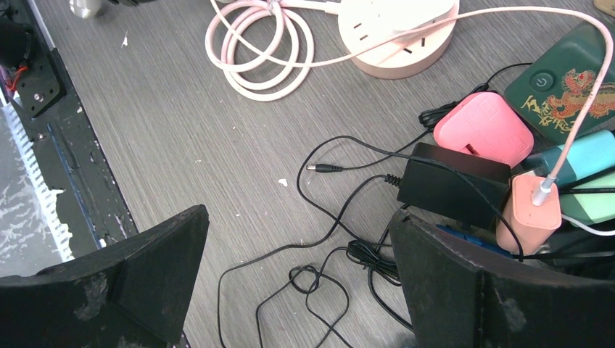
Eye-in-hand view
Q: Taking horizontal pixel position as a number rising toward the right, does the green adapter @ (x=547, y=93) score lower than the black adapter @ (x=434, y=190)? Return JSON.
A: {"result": "no"}
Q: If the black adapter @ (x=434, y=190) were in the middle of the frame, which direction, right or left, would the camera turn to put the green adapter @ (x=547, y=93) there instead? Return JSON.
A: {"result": "right"}
